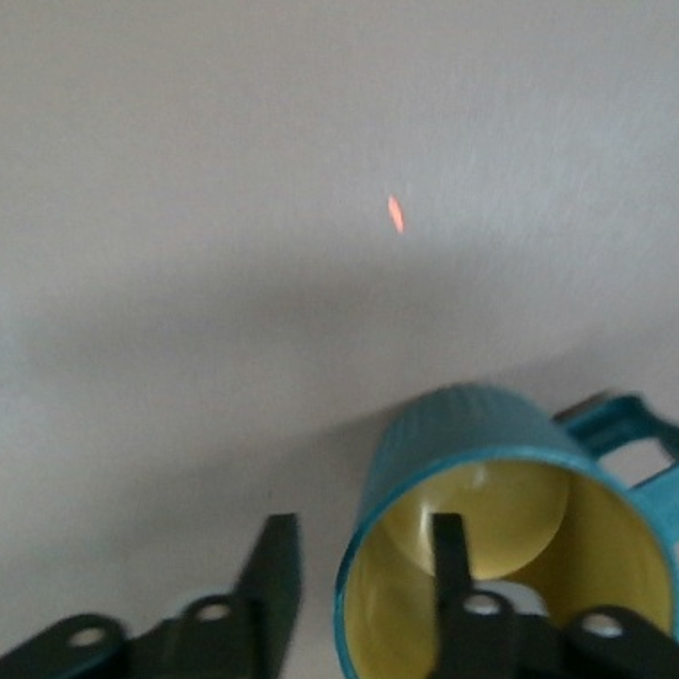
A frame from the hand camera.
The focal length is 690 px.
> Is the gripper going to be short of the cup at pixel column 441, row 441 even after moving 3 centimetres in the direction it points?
No.
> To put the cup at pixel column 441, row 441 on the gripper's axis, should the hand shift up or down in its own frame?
Up.
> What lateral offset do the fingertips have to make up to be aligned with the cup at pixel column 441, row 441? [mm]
Right 19 millimetres.
